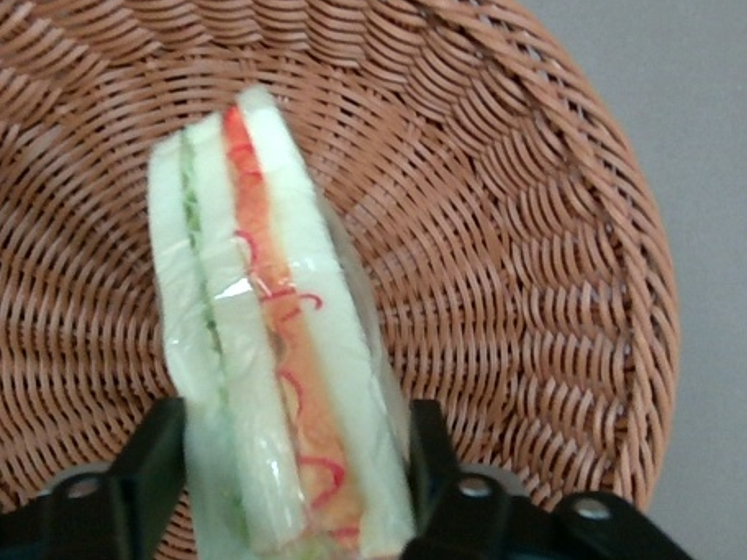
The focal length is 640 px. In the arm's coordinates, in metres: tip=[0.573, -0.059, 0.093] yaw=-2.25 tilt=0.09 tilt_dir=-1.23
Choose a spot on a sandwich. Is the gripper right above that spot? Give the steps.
Sandwich: pixel (279, 364)
Spot straight below the gripper: (301, 428)
Offset right in the image ≈ -0.005 m
Offset up in the image ≈ 0.019 m
Image right, in the arm's axes = (cos(yaw), sin(yaw)) = (cos(-2.25), sin(-2.25)) = (-0.628, -0.778)
Image up, in the arm's axes = (-sin(yaw), cos(yaw)) = (0.778, -0.628)
Move = offset right × image right + offset up × image up = -0.005 × (-0.628, -0.778) + 0.019 × (0.778, -0.628) = (0.018, -0.008) m
Target = tip + move = (0.573, -0.059) + (0.018, -0.008) = (0.591, -0.067) m
Length of the move = √(0.018² + (-0.008)²) = 0.01970 m
Lined up (within 0.02 m)? 0.01970 < 0.02, so yes
